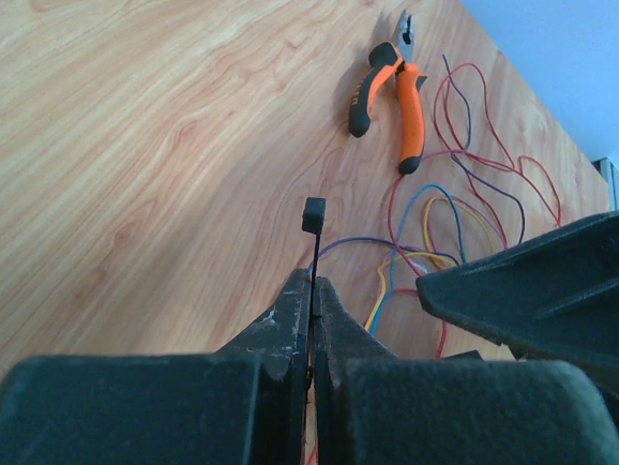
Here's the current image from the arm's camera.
Checking the point at (40, 184) against the point at (557, 35), the one with less depth is the point at (40, 184).
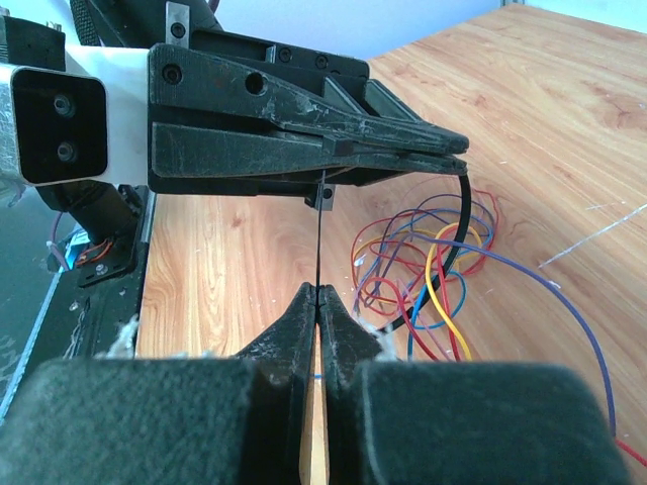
Checking the point at (197, 354) against the point at (376, 124), the one with less depth is the point at (376, 124).
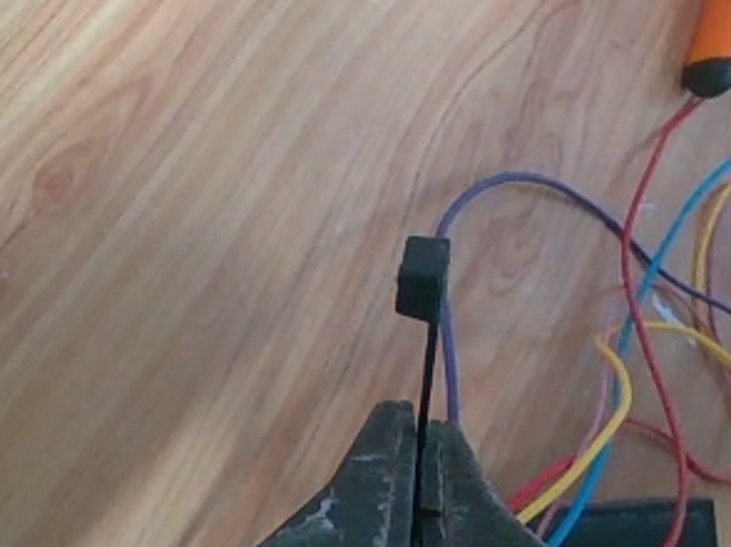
Checking the point at (202, 331) against the point at (600, 299), the one with less depth is the point at (202, 331).
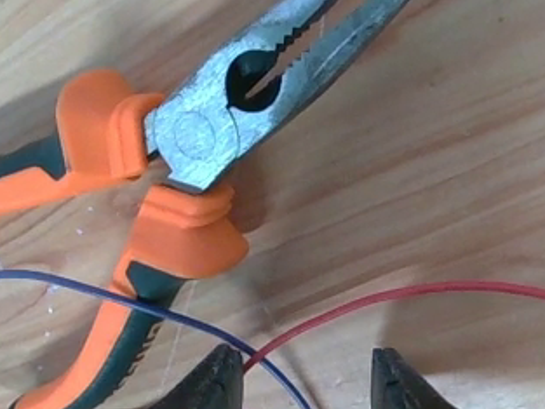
Checking the point at (54, 235) against the point at (417, 338), the one with less depth is the point at (417, 338).
